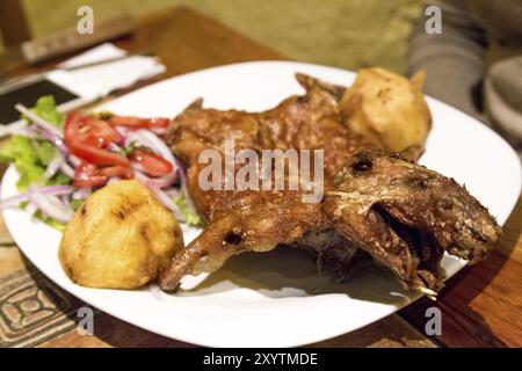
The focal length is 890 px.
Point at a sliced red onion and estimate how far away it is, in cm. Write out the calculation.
Location: (38, 121)
Edge pixels: (15, 106), (63, 137)
Apparent span = √((63 − 15)² + (137 − 106)²) = 57 px
Physical span ≈ 3.8 cm
Depth = focal length × physical span ÷ apparent span = 890 × 3.8 ÷ 57 = 59.3 cm
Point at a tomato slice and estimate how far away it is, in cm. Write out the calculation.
Location: (92, 140)
Edge pixels: (66, 121), (128, 166)
Apparent span = √((128 − 66)² + (166 − 121)²) = 77 px
Physical span ≈ 5.0 cm
Depth = focal length × physical span ÷ apparent span = 890 × 5.0 ÷ 77 = 57.8 cm
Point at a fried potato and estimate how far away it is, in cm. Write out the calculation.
Location: (120, 238)
Edge pixels: (62, 266), (171, 213)
Apparent span = √((171 − 62)² + (266 − 213)²) = 121 px
Physical span ≈ 6.5 cm
Depth = focal length × physical span ÷ apparent span = 890 × 6.5 ÷ 121 = 47.8 cm
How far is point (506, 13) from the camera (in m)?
0.621
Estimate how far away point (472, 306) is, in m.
0.481
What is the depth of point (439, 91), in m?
0.694
